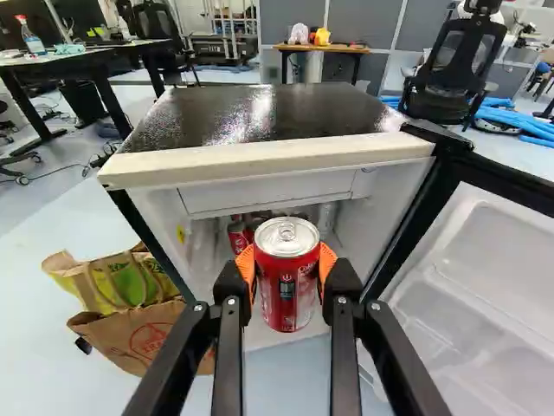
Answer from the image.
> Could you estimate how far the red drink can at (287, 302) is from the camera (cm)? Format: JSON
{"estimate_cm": 18.7}
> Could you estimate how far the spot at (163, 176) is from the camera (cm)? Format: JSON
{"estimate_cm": 23.8}
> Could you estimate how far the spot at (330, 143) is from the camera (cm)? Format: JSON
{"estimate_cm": 28.5}
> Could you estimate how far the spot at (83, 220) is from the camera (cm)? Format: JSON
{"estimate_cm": 129.5}
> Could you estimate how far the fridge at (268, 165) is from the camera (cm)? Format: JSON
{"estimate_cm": 25.8}
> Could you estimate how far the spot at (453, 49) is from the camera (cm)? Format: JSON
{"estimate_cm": 132.7}
